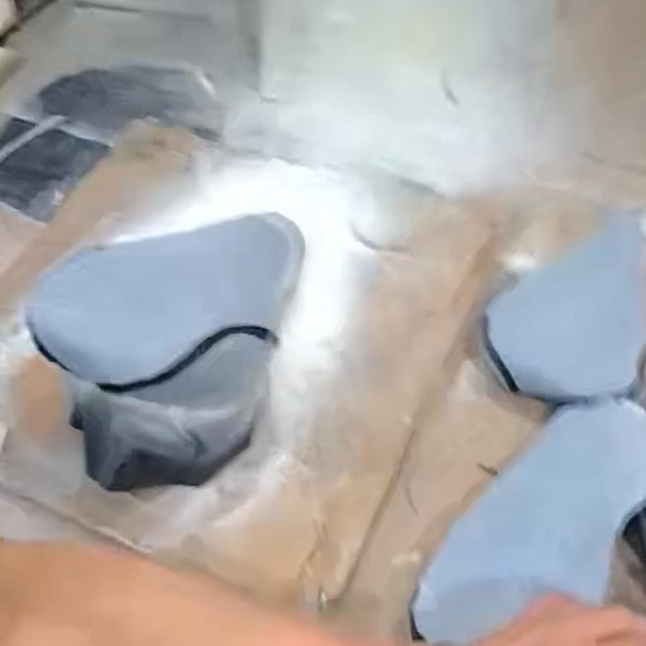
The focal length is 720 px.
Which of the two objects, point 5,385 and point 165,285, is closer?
point 165,285

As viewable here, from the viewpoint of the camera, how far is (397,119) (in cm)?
108.2

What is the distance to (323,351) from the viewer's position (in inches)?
30.54

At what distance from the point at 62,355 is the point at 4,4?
0.98 metres

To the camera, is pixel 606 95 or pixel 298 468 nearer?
pixel 298 468

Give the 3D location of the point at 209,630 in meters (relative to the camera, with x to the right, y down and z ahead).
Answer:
(-0.058, 0.157, 0.363)

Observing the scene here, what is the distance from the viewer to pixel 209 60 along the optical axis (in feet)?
4.24

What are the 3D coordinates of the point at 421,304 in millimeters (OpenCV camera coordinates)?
(109, -20, 801)

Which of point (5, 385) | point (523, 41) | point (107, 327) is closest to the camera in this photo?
point (107, 327)

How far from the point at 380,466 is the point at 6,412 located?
0.42 meters

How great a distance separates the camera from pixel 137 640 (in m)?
0.35

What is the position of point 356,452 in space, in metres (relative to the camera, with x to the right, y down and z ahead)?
(0.032, 0.125, 0.692)

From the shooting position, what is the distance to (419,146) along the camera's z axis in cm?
108.2

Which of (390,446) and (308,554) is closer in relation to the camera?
(308,554)

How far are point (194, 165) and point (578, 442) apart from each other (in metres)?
0.66

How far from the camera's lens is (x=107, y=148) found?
1081mm

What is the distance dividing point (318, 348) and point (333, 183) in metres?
0.28

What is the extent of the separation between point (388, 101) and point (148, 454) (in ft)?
2.15

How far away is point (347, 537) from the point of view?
2.100 ft

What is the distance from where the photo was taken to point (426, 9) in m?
1.02

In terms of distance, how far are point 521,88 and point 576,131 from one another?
110 mm

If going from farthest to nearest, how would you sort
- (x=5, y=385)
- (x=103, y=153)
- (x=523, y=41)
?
(x=103, y=153)
(x=523, y=41)
(x=5, y=385)

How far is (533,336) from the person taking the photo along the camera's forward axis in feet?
2.35
